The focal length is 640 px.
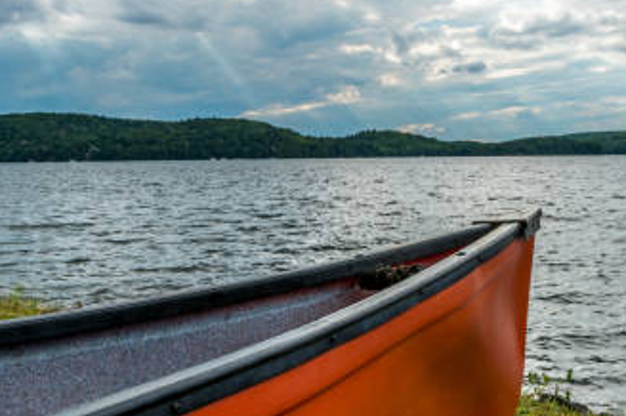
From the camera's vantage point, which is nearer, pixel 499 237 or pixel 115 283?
pixel 499 237

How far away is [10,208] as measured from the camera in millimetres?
53911

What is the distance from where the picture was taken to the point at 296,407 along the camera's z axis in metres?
2.31

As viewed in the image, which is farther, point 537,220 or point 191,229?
point 191,229

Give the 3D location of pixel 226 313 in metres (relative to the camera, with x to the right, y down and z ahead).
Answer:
(-0.52, 0.65, 3.96)

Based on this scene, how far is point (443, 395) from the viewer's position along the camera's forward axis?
3.08m

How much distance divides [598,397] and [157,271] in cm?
1548

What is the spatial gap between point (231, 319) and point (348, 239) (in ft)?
81.8

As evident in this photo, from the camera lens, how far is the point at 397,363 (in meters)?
2.76

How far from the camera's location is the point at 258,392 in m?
2.15

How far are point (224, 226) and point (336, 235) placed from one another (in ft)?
28.9

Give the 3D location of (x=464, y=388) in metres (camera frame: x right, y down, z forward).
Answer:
(0.80, 0.95, 3.25)

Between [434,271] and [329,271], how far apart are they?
1.43 metres

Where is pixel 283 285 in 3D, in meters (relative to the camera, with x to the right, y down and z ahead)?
(-0.18, 0.51, 4.17)

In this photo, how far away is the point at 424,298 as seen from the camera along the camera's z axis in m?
2.85

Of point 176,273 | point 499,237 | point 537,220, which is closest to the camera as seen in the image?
point 499,237

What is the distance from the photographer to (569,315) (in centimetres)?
1402

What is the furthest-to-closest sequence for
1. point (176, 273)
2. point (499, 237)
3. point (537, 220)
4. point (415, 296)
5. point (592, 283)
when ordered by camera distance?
point (176, 273) → point (592, 283) → point (537, 220) → point (499, 237) → point (415, 296)

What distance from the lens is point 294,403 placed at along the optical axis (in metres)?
2.29

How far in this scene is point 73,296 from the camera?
17.2 m

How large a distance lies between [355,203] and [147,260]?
2958 centimetres

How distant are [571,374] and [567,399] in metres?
2.50

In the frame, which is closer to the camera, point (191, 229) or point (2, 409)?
point (2, 409)
